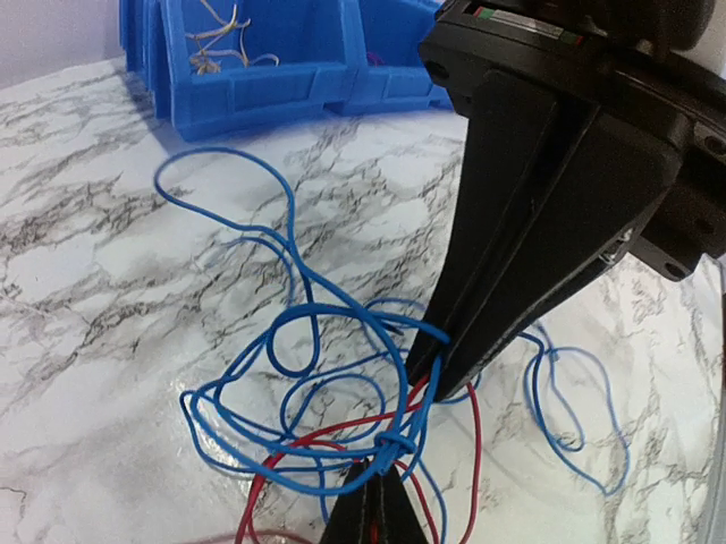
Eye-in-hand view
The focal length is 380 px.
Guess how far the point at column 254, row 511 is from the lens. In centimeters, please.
Approx. 11.9 cm

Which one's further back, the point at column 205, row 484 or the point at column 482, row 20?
The point at column 205, row 484

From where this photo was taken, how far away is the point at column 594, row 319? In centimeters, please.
Approx. 24.4 cm

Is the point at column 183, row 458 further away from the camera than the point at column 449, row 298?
Yep

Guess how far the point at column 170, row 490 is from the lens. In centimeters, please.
Approx. 11.4 cm

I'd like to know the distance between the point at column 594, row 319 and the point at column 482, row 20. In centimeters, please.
Approx. 23.3 cm

